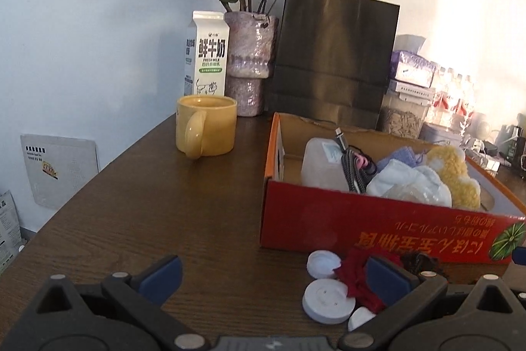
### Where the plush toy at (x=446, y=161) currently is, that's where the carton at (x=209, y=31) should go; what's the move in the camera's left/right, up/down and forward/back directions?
0.341 m right, 0.283 m down, 0.208 m back

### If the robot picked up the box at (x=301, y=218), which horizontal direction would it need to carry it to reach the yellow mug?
Left

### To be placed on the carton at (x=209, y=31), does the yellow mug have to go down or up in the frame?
Up

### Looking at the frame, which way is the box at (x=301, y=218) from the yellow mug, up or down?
Down

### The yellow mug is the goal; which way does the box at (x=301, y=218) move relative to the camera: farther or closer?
Farther

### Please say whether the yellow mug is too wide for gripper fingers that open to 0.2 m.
No

